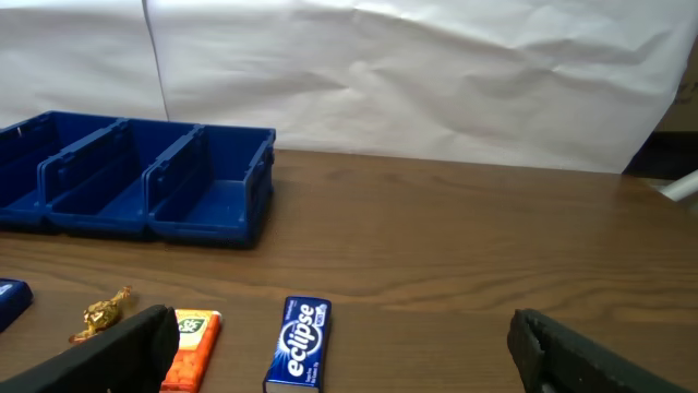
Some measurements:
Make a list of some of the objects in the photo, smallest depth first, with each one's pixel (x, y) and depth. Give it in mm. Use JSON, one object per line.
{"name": "blue eclipse gum pack", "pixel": [297, 365], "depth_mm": 241}
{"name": "orange tic tac box", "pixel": [199, 330], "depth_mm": 268}
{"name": "gold figurine", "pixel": [99, 316], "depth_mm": 274}
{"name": "blue plastic bin", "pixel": [96, 182], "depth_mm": 399}
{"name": "blue plastic bin", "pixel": [25, 145], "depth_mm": 414}
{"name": "blue plastic bin", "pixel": [215, 182], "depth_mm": 488}

